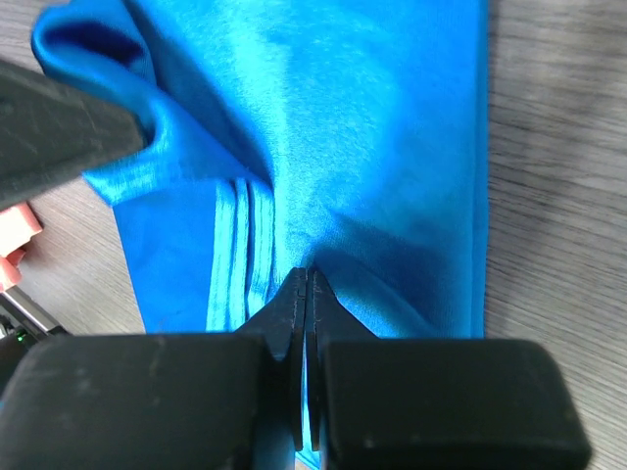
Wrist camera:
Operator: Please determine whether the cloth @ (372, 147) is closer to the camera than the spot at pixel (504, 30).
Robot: No.
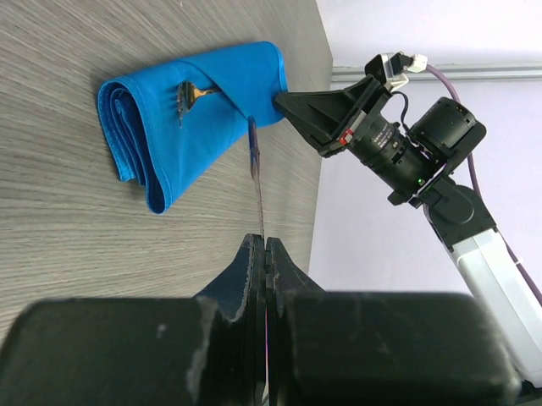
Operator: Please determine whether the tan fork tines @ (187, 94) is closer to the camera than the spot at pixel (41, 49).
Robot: No.
